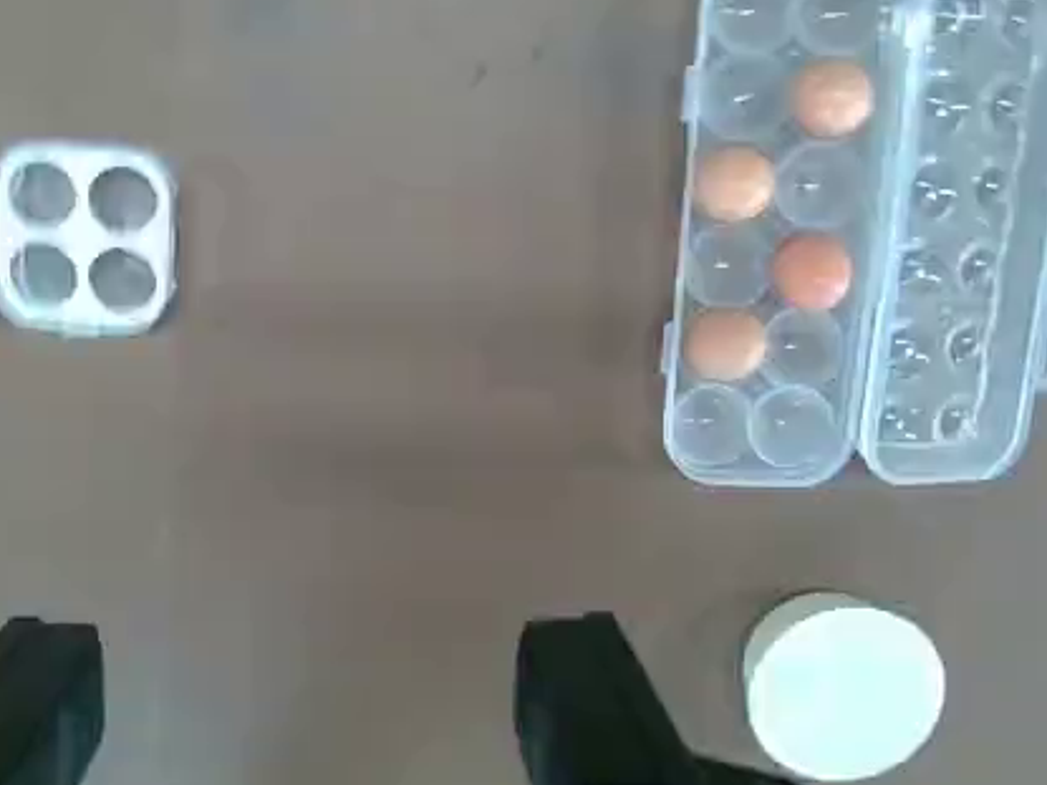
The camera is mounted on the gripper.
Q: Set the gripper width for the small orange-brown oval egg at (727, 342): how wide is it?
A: Approximately 1.7 in.
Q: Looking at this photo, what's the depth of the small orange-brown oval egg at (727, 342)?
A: Depth: 21.6 in.
